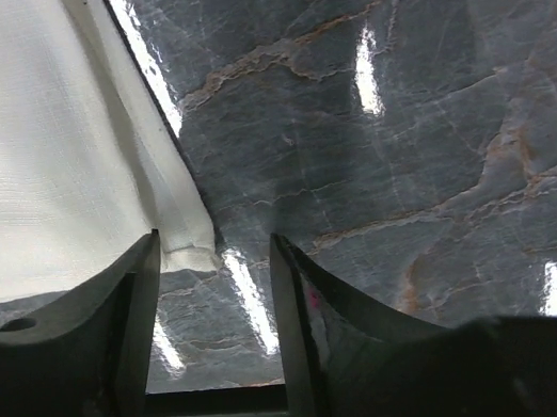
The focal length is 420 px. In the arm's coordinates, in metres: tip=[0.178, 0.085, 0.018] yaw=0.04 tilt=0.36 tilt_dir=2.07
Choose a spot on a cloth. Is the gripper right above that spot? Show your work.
Cloth: pixel (31, 161)
Spot straight below the gripper: (218, 226)
Error right in the image ≈ -0.069 m
Error up in the image ≈ 0.024 m
Image right, in the arm's axes = (cos(yaw), sin(yaw)) = (cos(0.04), sin(0.04)) = (0.999, 0.040)
Image up, in the arm's axes = (-sin(yaw), cos(yaw)) = (-0.040, 0.999)
Move = error right × image right + error up × image up = -0.069 × (0.999, 0.040) + 0.024 × (-0.040, 0.999) = (-0.070, 0.021) m
Target = tip + move = (0.178, 0.085) + (-0.070, 0.021) = (0.108, 0.106) m
Length of the move = √((-0.070)² + 0.021²) = 0.073 m
Lined up (within 0.02 m)? 0.073 ≥ 0.02, so no
